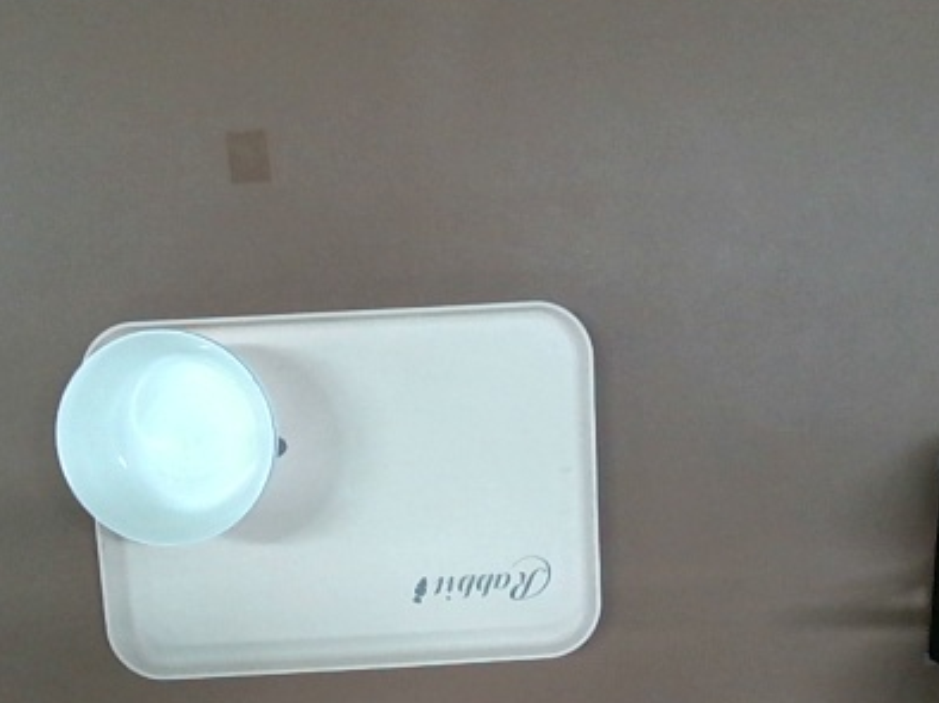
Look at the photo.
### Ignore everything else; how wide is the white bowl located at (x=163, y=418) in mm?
~118 mm

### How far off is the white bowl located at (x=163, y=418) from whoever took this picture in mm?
~545 mm

